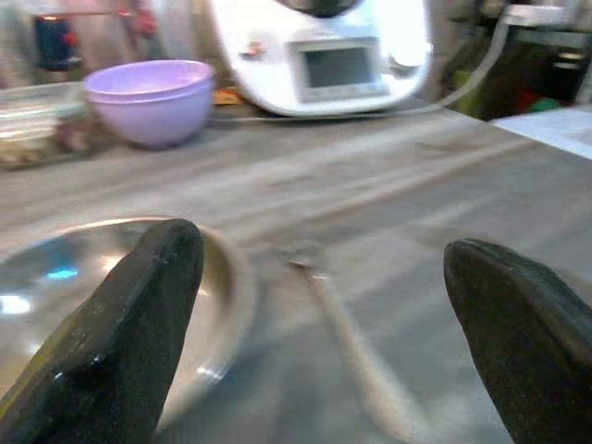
[request] How far back from the lens is the point at (23, 308)?
A: 13 centimeters
B: 20 centimeters
[reply] B
[request] How far away from the viewer does the point at (364, 81) sit?
A: 49 centimeters
B: 107 centimeters
C: 10 centimeters
D: 23 centimeters
[reply] A
[request] What's the range from the camera to the point at (137, 289)?
A: 4 centimeters
B: 12 centimeters
C: 22 centimeters
D: 7 centimeters
[reply] D
[request] The point at (155, 135) and the point at (376, 272): which of them is farther from the lens?
A: the point at (155, 135)
B: the point at (376, 272)
[reply] A
[request] Not the pixel distance, the real one: how far is the point at (23, 308) from the point at (289, 324)?
A: 37 centimeters
B: 23 centimeters
C: 59 centimeters
D: 14 centimeters
[reply] D
[request] Can you tell how far the point at (289, 324) is from the camera?
A: 21 centimeters
B: 30 centimeters
[reply] A
[request] Has the point at (551, 199) got more than 14 centimeters of space between it and the camera?
A: No
B: Yes
[reply] B
[request] In the actual world, the point at (364, 81) is how far from the point at (551, 199)?
A: 65 centimeters
B: 27 centimeters
C: 18 centimeters
D: 42 centimeters
[reply] B
